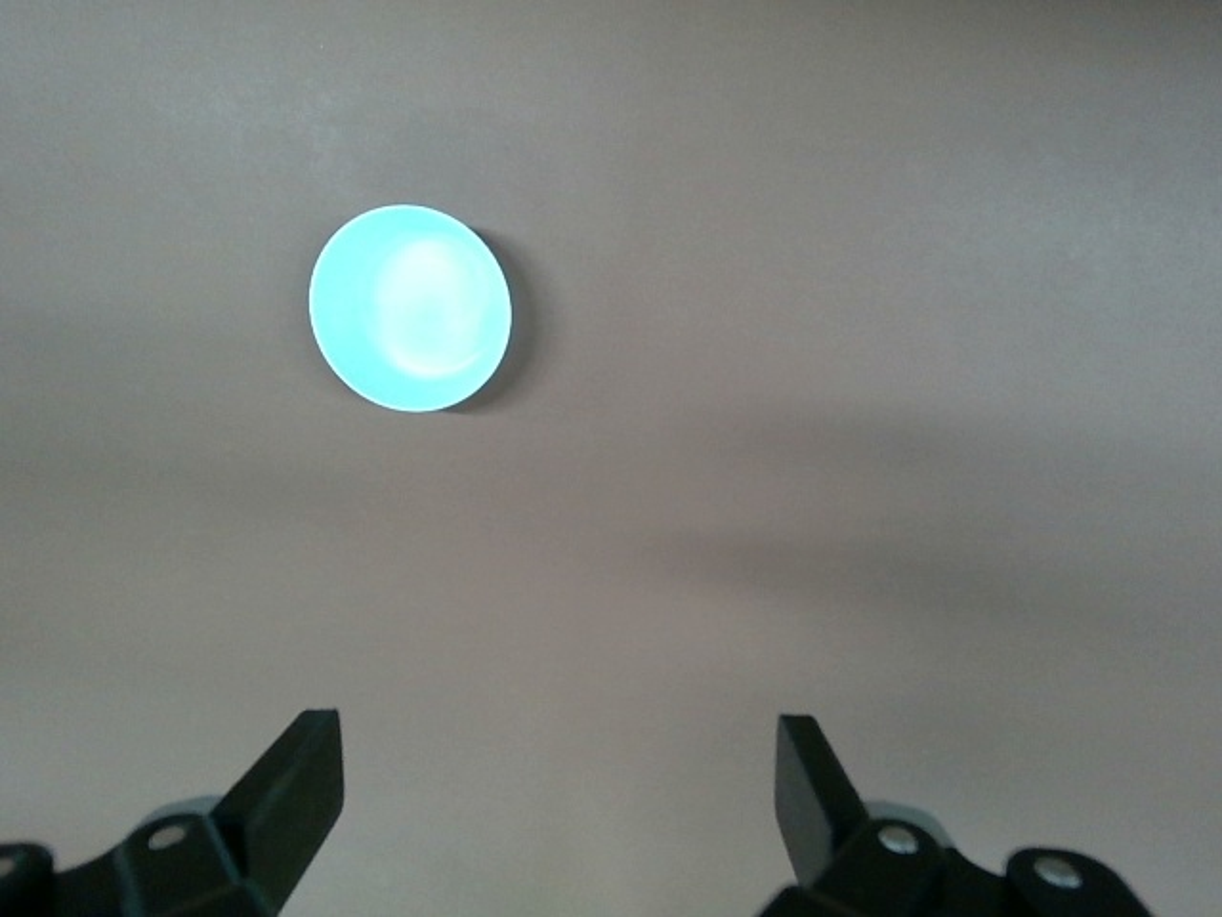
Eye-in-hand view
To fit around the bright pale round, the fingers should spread 0.117 m.
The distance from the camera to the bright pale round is 0.466 m.
